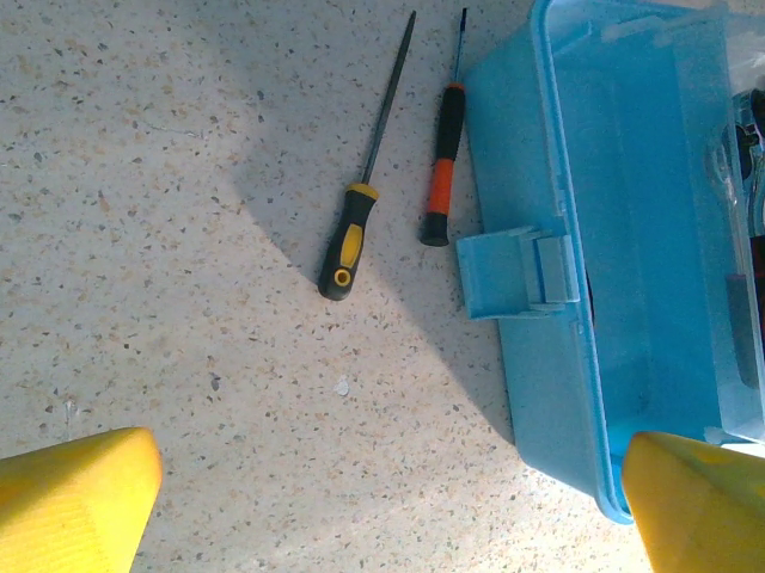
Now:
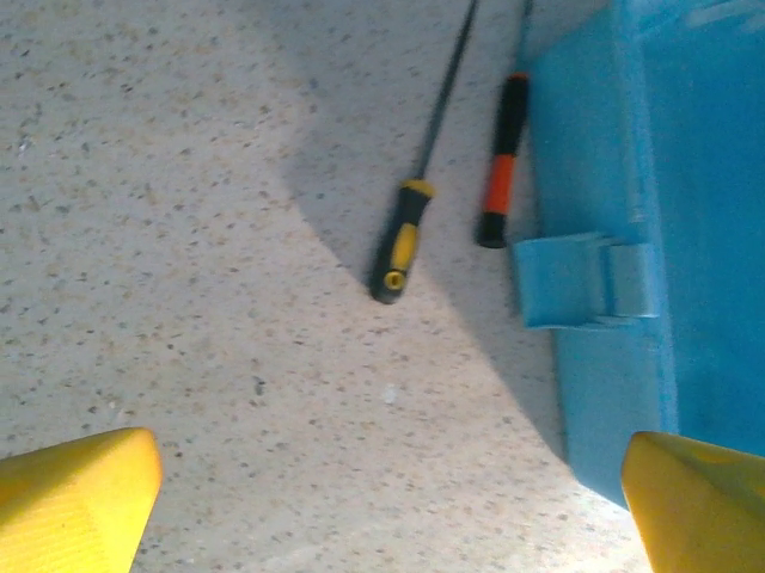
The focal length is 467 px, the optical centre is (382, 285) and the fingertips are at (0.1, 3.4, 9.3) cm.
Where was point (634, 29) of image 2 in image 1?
[552, 42]
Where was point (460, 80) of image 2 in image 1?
[401, 91]
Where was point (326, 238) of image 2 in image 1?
[277, 239]
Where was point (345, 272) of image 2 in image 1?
[296, 271]
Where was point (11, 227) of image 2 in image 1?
out of view
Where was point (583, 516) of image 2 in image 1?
[532, 495]
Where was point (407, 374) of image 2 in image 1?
[358, 366]
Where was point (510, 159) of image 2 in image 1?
[450, 163]
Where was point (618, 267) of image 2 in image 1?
[547, 258]
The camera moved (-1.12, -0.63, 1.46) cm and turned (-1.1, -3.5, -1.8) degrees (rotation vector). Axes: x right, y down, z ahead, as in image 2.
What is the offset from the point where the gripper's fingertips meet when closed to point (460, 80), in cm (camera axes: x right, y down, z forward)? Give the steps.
Match in image 1: (401, 91)
Lens distortion: small
With the camera's turn undone = (401, 91) rotated by (1.1, 3.5, 1.8) degrees = (436, 81)
Parallax in x = 436 - 460 = -24 px
Pixels from centre = 436 - 382 = 54 px
Depth = (focal length · move right - pixels from centre · move ahead) / parallax = (467 · (-1.12) - 54 · 1.46) / (-24) = (-523.04 - 78.84) / (-24) = -601.88 / (-24) = 25.1 cm
Right of the camera = (x - centre x) · depth / focal length = (460 - 382) · 25.1 / 467 = 4.2 cm
Down from the camera = (y - centre y) · depth / focal length = (80 - 285) · 25.1 / 467 = -11.0 cm
From the fingertips = (right, down, depth) - fingertips = (4.2, -11.0, 25.1) - (0.1, 3.4, 9.3) = (4.1, -14.4, 15.8) cm
Between the fingers? no
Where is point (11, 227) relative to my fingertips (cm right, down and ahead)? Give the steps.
Match in image 1: out of view, so can't triangulate
Depth by eye ≈ 17.1 cm
Right of the camera ≈ -13.8 cm
Down from the camera ≈ -2.2 cm
From the fingertips = (right, down, depth) - fingertips = (-13.8, -2.2, 17.1) - (0.1, 3.4, 9.3) = (-13.9, -5.6, 7.8) cm
Between the fingers? no
